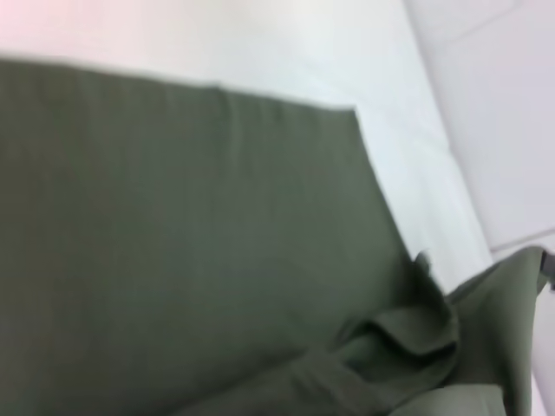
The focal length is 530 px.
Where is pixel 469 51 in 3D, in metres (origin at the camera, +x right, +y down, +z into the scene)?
(0.371, -0.300, 1.001)

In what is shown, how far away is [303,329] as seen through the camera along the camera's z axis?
1.262ft

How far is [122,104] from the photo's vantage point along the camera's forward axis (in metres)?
0.322

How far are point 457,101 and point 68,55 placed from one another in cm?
84.9

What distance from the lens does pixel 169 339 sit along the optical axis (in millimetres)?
281

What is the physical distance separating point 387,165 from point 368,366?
31.3 centimetres

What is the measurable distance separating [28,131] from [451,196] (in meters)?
0.717

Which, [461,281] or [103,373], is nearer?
[103,373]

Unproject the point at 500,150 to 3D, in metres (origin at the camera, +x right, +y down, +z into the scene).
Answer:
(0.406, -0.109, 0.945)

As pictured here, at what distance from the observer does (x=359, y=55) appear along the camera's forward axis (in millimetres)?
728

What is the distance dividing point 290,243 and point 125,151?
6.23 inches

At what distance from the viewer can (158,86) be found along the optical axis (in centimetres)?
35.5

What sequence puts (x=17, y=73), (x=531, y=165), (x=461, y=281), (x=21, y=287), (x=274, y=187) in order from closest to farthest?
(x=21, y=287) → (x=17, y=73) → (x=274, y=187) → (x=461, y=281) → (x=531, y=165)

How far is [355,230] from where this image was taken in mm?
515

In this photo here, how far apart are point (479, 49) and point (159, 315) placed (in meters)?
0.910

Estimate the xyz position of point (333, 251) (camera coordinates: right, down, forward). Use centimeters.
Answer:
(5.5, 3.6, 46.5)

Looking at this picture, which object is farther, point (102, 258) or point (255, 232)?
point (255, 232)

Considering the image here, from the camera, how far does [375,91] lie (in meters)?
0.732

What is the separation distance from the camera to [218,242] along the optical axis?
0.346 meters

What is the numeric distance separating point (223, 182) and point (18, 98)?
14.8 cm

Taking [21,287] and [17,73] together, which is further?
[17,73]

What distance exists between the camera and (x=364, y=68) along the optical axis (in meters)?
0.725

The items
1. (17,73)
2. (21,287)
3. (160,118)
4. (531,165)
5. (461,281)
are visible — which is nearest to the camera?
(21,287)
